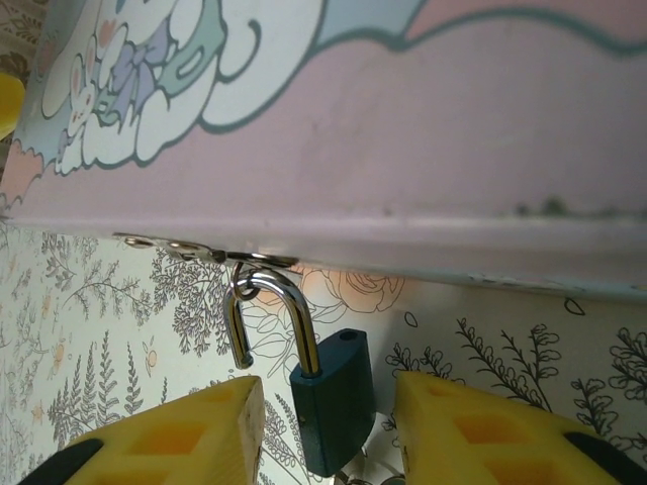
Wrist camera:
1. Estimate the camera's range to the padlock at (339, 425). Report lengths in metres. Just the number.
0.091
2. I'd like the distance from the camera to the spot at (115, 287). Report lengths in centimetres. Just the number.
22.6
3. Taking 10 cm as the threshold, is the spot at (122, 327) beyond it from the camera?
yep
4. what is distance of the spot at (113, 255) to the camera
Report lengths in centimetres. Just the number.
23.6
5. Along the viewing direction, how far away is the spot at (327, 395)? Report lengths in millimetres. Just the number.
87
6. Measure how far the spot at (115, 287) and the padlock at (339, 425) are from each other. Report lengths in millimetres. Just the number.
184
